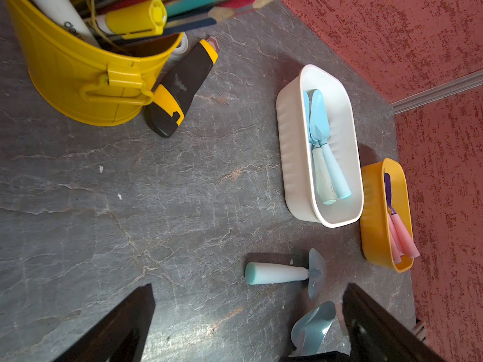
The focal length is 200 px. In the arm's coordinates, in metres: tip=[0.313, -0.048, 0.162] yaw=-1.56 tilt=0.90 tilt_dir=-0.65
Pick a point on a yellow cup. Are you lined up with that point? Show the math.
Yellow cup: pixel (96, 84)
Where the gripper would land if it went straight down: (157, 255)
Gap right in the picture ≈ -0.067 m
Gap up in the picture ≈ 0.109 m
Picture right, in the arm's axes = (cos(yaw), sin(yaw)) = (cos(-1.56), sin(-1.56)) = (0.011, -1.000)
Picture up, in the arm's axes = (-sin(yaw), cos(yaw)) = (1.000, 0.011)
Move = gap right * picture right + gap up * picture up = -0.067 * (0.011, -1.000) + 0.109 * (1.000, 0.011) = (0.108, 0.068) m
Target = tip + move = (0.313, -0.048) + (0.108, 0.068) = (0.421, 0.020) m
Length of the move = sqrt(0.108^2 + 0.068^2) = 0.128 m
Lined up (within 0.02 m)? 0.128 >= 0.02, so no
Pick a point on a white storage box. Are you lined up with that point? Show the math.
White storage box: pixel (340, 214)
Where the gripper would land if it went straight down: (157, 255)
Gap right in the picture ≈ 0.297 m
Gap up in the picture ≈ 0.044 m
Picture right, in the arm's axes = (cos(yaw), sin(yaw)) = (cos(-1.56), sin(-1.56)) = (0.011, -1.000)
Picture up, in the arm's axes = (-sin(yaw), cos(yaw)) = (1.000, 0.011)
Move = gap right * picture right + gap up * picture up = 0.297 * (0.011, -1.000) + 0.044 * (1.000, 0.011) = (0.047, -0.297) m
Target = tip + move = (0.313, -0.048) + (0.047, -0.297) = (0.360, -0.345) m
Length of the move = sqrt(0.047^2 + (-0.297)^2) = 0.301 m
Lined up (within 0.02 m)? 0.301 >= 0.02, so no
